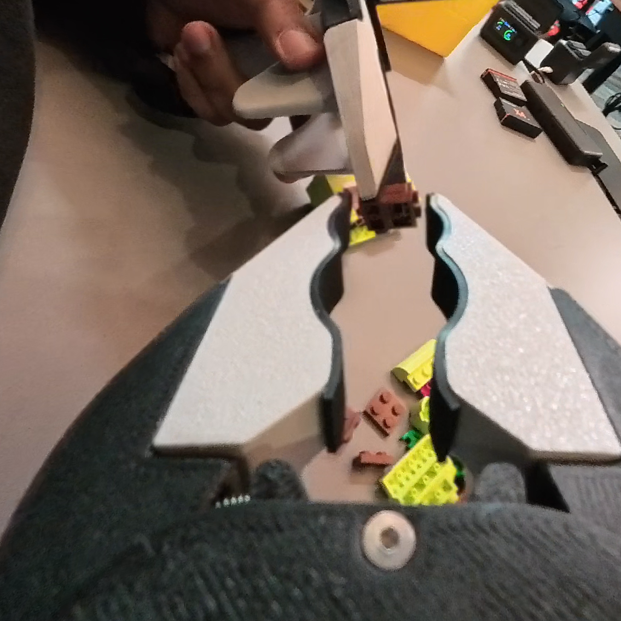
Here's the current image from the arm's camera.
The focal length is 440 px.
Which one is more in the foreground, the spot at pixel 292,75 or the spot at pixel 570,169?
spot at pixel 292,75
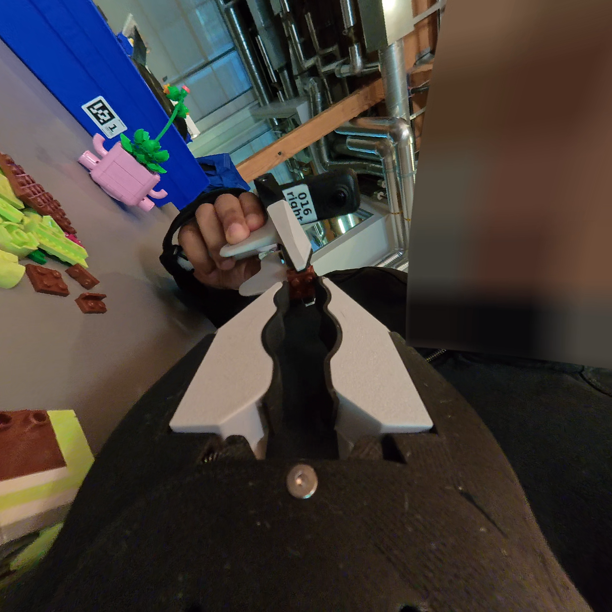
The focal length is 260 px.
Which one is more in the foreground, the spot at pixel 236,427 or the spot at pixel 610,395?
spot at pixel 236,427
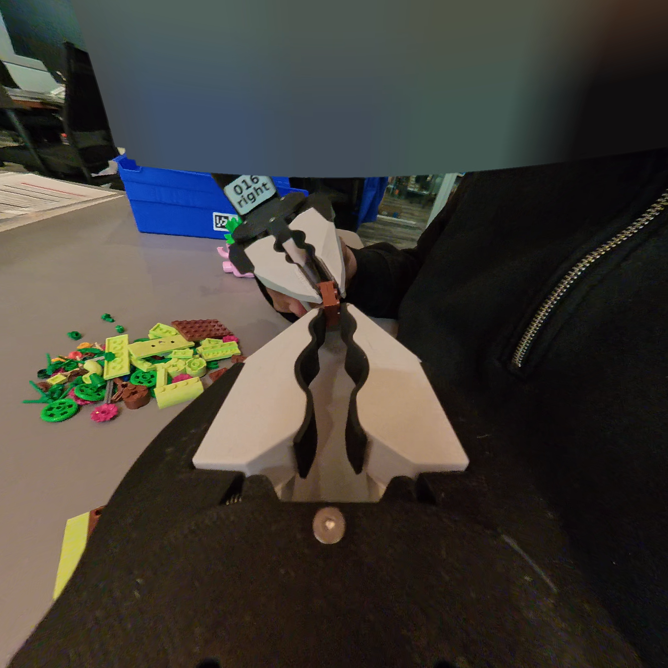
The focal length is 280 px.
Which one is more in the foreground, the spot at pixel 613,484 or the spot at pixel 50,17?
spot at pixel 613,484
